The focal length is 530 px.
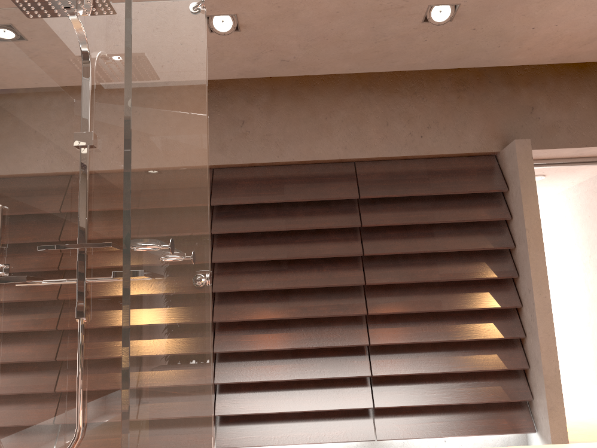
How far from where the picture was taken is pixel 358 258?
351 centimetres

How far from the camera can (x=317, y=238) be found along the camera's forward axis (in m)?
3.51

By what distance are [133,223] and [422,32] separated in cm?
244

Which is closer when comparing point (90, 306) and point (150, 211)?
point (150, 211)

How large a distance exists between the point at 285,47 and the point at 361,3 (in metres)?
0.57

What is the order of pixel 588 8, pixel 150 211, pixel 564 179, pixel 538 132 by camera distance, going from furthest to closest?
pixel 564 179 > pixel 538 132 > pixel 588 8 > pixel 150 211

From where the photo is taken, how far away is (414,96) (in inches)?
145

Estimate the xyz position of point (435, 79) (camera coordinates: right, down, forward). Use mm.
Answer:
(954, -1011, 3696)

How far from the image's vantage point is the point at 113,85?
6.58 ft

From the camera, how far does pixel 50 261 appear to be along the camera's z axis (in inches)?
74.6

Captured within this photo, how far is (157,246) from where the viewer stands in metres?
1.20

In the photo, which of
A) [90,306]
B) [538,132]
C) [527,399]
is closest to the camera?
[90,306]

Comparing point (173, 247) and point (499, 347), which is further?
point (499, 347)

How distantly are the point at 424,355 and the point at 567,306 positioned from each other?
1.17 m

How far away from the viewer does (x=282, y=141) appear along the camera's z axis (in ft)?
11.9

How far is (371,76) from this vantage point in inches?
146

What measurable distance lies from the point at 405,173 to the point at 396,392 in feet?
4.70

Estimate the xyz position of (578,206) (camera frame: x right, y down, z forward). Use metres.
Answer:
(2.02, -0.13, 3.82)

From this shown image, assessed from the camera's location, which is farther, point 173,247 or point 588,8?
point 588,8

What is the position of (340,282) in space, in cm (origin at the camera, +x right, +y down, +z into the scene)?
(27, 38, 339)

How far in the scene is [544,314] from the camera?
10.4ft

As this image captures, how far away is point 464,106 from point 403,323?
1.55 m

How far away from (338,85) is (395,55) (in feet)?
1.85
